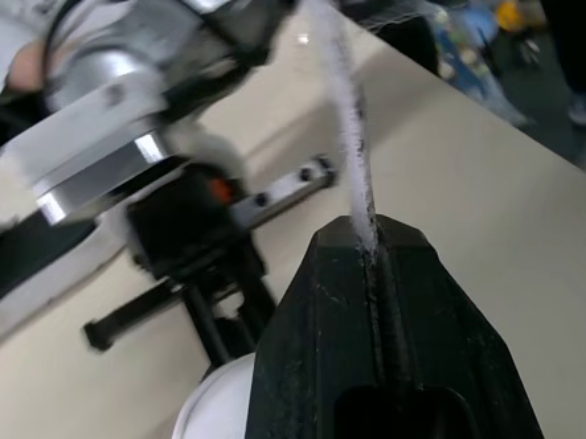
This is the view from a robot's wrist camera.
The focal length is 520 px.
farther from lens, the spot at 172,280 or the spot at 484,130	the spot at 484,130
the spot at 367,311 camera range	3 inches
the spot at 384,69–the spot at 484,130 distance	4 inches
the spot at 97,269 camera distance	14 inches
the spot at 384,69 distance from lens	13 inches
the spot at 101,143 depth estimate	6 inches
